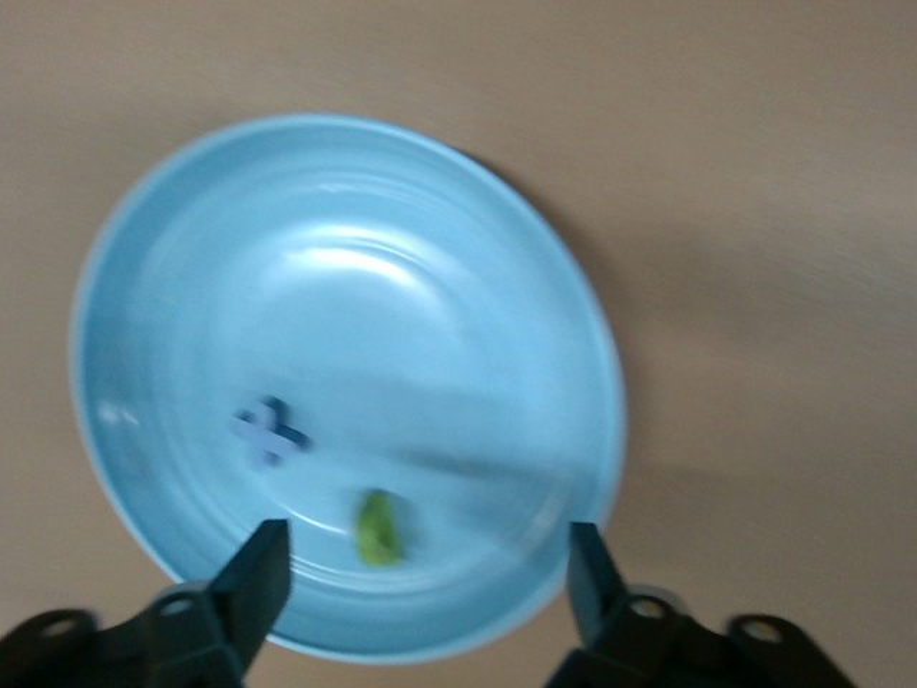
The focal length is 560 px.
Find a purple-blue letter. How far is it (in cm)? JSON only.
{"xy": [270, 430], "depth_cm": 21.4}
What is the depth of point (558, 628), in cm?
22.7
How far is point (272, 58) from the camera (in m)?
0.192
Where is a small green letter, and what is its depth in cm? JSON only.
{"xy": [381, 528], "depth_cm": 21.3}
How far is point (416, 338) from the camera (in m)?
0.202
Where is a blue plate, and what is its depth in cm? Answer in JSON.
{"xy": [344, 287], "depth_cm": 20.2}
